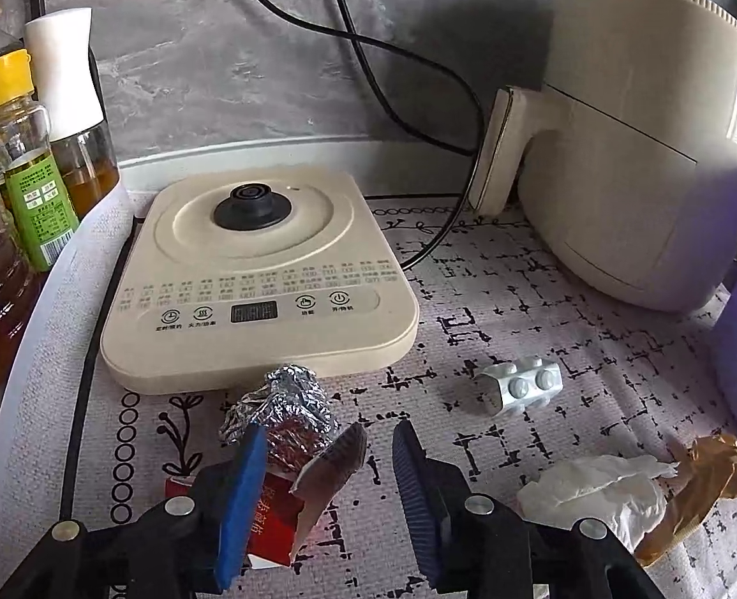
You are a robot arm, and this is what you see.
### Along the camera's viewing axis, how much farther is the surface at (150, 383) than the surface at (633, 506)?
Roughly 4 cm.

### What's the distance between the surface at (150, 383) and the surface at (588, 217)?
Roughly 30 cm.

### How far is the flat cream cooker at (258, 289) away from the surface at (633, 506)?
Roughly 22 cm.

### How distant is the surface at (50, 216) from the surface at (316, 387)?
Roughly 22 cm.

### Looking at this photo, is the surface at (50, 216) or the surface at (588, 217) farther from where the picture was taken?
The surface at (588, 217).

